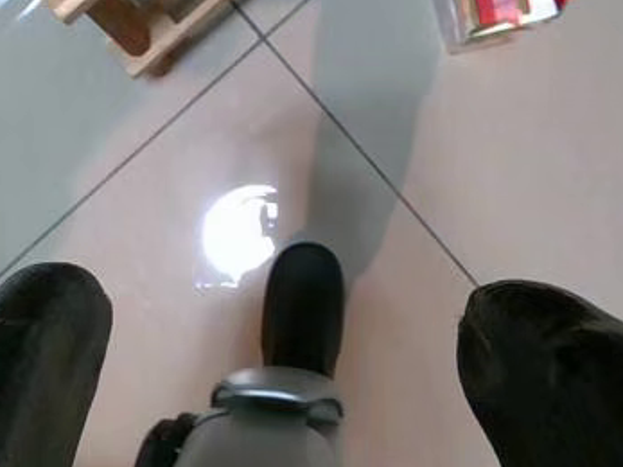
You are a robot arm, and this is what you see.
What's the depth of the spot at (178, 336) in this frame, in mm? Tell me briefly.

Along the camera's viewing axis, the spot at (178, 336) is 661 millimetres out.

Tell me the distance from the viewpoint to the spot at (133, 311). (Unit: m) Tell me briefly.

The spot at (133, 311) appears at a camera distance of 0.659 metres.

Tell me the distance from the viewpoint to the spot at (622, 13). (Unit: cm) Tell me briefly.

The distance from the camera to the spot at (622, 13) is 62.6 centimetres.

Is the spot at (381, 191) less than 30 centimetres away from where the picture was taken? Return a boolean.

false

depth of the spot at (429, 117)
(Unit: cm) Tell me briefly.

From the viewpoint of this photo, the spot at (429, 117) is 63.5 centimetres away.

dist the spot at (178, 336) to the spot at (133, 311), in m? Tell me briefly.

The Euclidean distance from the spot at (178, 336) to the spot at (133, 311) measures 0.048 metres.

